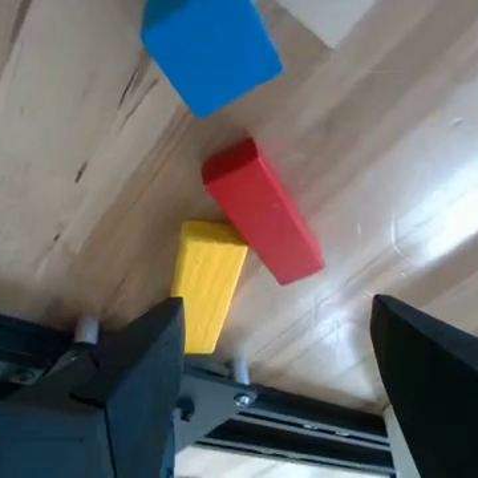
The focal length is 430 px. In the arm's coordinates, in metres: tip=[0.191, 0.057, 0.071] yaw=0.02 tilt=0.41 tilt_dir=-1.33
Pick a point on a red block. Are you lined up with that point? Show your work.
Red block: pixel (252, 198)
Where the gripper would land: (250, 150)
Offset right in the picture: about 0.002 m
Offset up in the picture: about -0.020 m
Picture right, in the arm's axes = (cos(yaw), sin(yaw)) = (cos(0.02), sin(0.02)) = (1.000, 0.020)
Picture up, in the arm's axes = (-sin(yaw), cos(yaw)) = (-0.020, 1.000)
Move = offset right * picture right + offset up * picture up = 0.002 * (1.000, 0.020) + (-0.020) * (-0.020, 1.000) = (0.002, -0.020) m
Target = tip + move = (0.191, 0.057) + (0.002, -0.020) = (0.193, 0.037) m
Length of the move = sqrt(0.002^2 + (-0.020)^2) = 0.02010 m
Lined up (within 0.02 m)? 0.02010 >= 0.02, so no
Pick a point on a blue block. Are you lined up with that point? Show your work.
Blue block: pixel (205, 35)
Where the gripper would land: (250, 150)
Offset right in the picture: about -0.015 m
Offset up in the picture: about 0.050 m
Picture right, in the arm's axes = (cos(yaw), sin(yaw)) = (cos(0.02), sin(0.02)) = (1.000, 0.020)
Picture up, in the arm's axes = (-sin(yaw), cos(yaw)) = (-0.020, 1.000)
Move = offset right * picture right + offset up * picture up = -0.015 * (1.000, 0.020) + 0.050 * (-0.020, 1.000) = (-0.016, 0.050) m
Target = tip + move = (0.191, 0.057) + (-0.016, 0.050) = (0.175, 0.107) m
Length of the move = sqrt((-0.016)^2 + 0.050^2) = 0.052 m
Lined up (within 0.02 m)? 0.052 >= 0.02, so no
